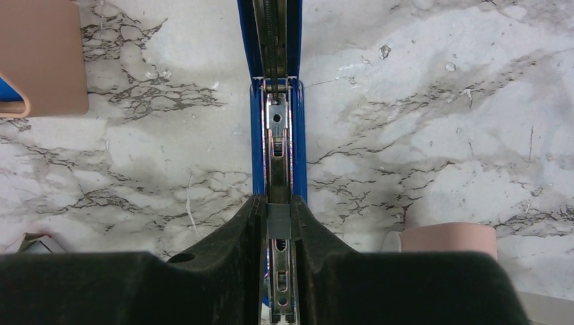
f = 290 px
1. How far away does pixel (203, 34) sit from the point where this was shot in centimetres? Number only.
17.3
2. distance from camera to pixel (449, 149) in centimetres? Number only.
18.6
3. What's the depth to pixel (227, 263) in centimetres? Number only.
6.5
